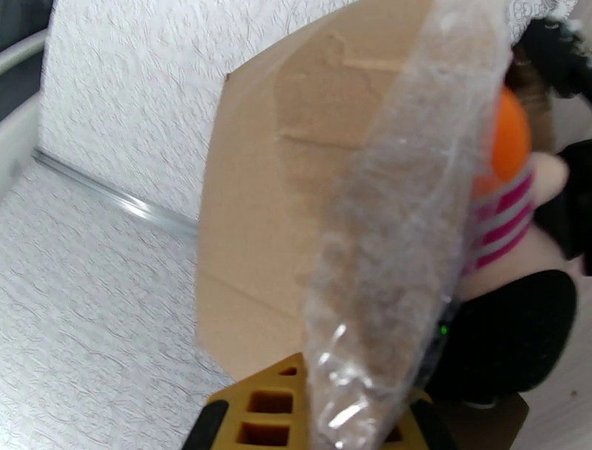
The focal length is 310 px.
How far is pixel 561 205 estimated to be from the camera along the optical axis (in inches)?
5.02

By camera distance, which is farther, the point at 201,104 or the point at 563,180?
the point at 201,104

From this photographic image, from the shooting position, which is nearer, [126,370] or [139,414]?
[139,414]

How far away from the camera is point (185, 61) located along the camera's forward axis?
465mm

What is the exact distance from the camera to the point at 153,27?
0.417m

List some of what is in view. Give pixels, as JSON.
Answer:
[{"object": "plush doll", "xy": [510, 215]}, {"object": "clear tape strip", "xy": [399, 244]}]

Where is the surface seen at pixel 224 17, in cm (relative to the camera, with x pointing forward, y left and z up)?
(41.6, 14.1, 32.3)

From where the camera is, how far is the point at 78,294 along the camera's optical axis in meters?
0.464

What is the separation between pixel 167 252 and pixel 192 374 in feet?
0.924

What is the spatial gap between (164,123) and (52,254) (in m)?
0.381

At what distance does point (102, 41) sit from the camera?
419mm

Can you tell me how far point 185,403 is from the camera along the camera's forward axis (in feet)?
1.479

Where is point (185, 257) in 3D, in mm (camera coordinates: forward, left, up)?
(664, 285, -97)

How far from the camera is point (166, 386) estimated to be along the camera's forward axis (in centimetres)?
45.5

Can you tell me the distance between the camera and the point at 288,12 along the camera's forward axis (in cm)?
41.2

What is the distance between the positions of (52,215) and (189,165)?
376mm

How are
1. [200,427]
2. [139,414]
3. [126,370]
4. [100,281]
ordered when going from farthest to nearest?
[100,281], [126,370], [139,414], [200,427]

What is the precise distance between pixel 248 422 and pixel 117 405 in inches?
21.34
